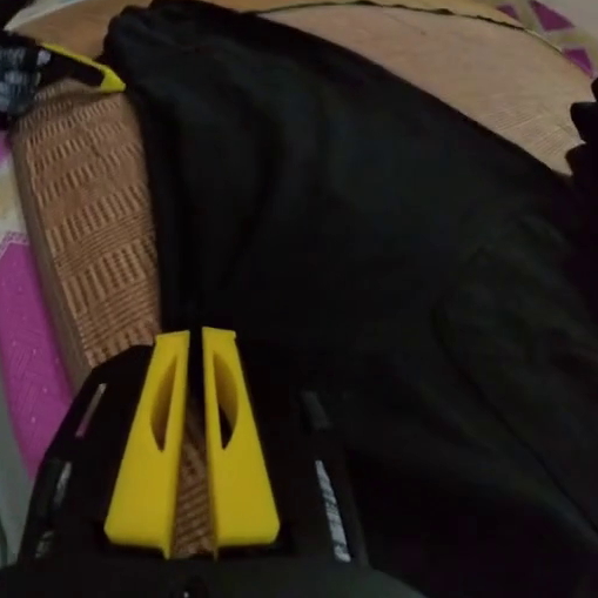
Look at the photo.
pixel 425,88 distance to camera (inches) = 14.5
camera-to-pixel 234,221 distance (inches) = 7.9
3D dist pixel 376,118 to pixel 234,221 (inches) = 7.8
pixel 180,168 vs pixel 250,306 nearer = pixel 250,306
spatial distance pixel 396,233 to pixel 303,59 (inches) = 11.4
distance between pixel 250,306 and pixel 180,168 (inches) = 4.9
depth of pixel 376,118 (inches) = 11.8
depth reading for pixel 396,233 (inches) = 8.6
